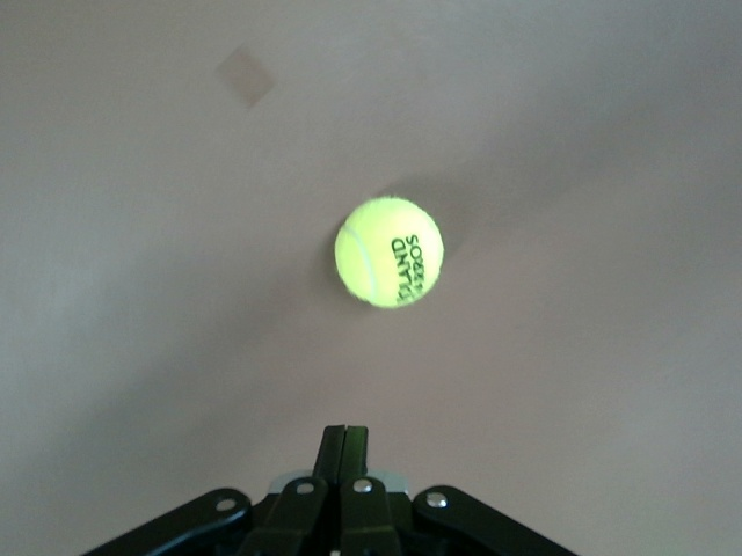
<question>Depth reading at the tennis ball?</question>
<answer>Approx. 25.9 centimetres.</answer>
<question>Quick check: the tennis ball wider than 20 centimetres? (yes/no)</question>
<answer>No.</answer>
